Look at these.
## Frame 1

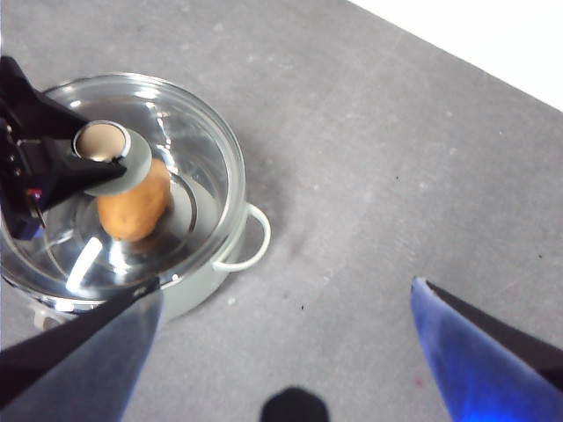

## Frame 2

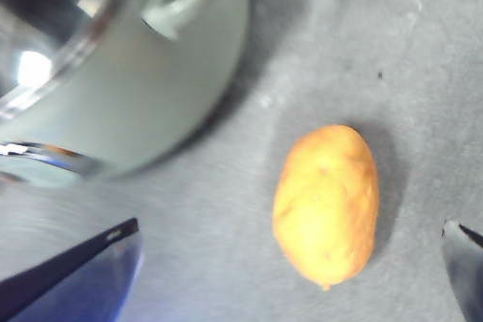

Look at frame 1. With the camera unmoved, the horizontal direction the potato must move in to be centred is right.
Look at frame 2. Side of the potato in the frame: right.
